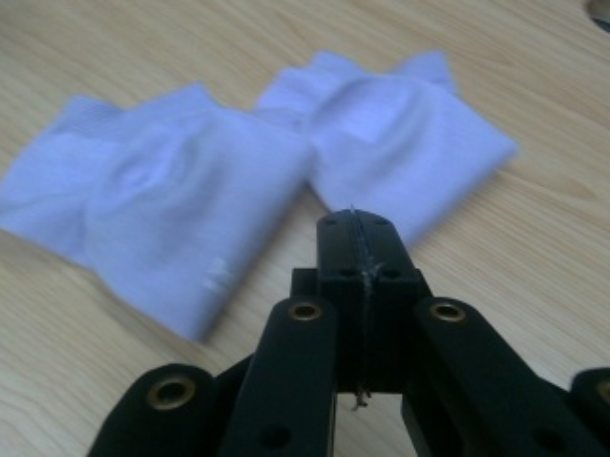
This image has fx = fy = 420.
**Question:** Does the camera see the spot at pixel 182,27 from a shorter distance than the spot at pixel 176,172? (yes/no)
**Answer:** no

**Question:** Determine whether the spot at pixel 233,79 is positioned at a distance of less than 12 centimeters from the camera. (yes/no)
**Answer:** no

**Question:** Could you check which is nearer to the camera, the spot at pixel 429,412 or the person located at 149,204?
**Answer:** Between the spot at pixel 429,412 and the person located at 149,204, the one closer to the camera is the spot at pixel 429,412.

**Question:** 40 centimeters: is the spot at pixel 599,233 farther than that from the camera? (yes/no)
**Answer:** no

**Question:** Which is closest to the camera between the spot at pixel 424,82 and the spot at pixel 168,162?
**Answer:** For the spot at pixel 424,82 versus the spot at pixel 168,162, closer to the camera is the spot at pixel 168,162.

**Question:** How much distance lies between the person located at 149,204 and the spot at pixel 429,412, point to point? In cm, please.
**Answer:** The straight-line distance between the person located at 149,204 and the spot at pixel 429,412 is 12.5 centimeters.

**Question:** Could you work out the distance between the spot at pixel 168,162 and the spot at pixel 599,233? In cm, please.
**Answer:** Taking depth into account, the spot at pixel 168,162 and the spot at pixel 599,233 are 19.0 centimeters apart.

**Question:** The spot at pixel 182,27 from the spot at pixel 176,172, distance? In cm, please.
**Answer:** The segment joining the spot at pixel 182,27 and the spot at pixel 176,172 has a length of 10.8 centimeters.

